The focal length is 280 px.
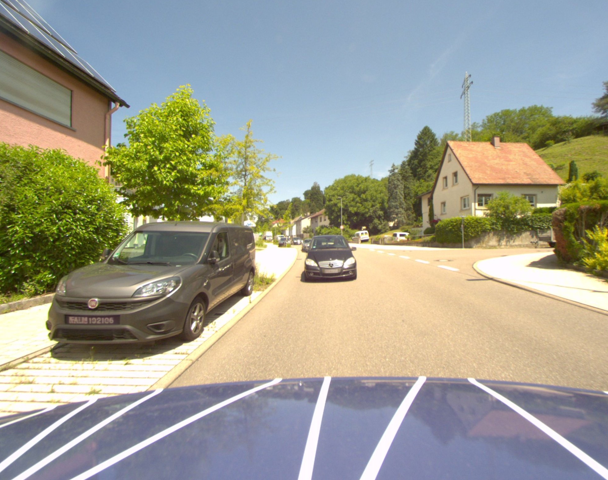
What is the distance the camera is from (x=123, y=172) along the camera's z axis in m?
11.5

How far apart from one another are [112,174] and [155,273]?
362 inches

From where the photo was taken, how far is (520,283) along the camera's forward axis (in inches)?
306

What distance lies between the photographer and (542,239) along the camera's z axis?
66.3ft

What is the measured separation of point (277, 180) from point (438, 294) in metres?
6.15

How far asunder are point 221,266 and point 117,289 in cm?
182

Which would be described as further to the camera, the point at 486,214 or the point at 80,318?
the point at 486,214

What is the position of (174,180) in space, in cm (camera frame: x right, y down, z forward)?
(-464, -216, 1063)

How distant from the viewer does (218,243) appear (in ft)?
17.9

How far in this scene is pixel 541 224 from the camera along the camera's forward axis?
21404mm

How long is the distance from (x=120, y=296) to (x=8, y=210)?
169 inches

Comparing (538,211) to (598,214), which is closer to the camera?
(598,214)

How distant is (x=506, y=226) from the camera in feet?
72.6

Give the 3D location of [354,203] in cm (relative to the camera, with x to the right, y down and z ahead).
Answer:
(1021, -714, 5461)

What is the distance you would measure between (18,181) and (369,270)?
11.3 meters

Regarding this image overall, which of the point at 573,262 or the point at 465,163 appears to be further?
the point at 465,163

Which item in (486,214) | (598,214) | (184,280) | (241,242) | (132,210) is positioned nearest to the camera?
(184,280)

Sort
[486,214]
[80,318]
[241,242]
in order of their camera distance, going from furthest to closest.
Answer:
1. [486,214]
2. [241,242]
3. [80,318]

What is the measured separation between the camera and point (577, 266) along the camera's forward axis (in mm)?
8853

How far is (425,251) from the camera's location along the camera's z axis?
77.4 feet

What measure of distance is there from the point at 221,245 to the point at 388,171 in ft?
172

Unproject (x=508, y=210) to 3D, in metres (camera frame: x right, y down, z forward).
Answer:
(17.63, -2.58, 22.62)

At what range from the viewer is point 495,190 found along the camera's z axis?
80.5 feet
